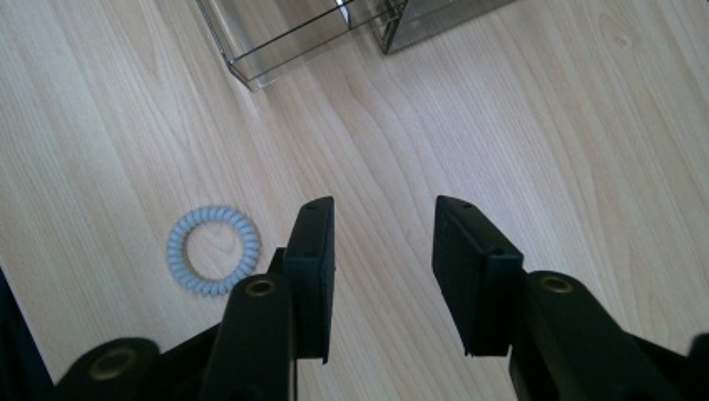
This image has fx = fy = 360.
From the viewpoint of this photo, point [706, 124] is 257 mm away.
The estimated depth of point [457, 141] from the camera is 237 mm.
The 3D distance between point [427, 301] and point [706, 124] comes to 237 mm.
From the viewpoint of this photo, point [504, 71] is 244 mm away.
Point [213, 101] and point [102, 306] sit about 136 mm from each other.
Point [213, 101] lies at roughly 222 mm from the camera.
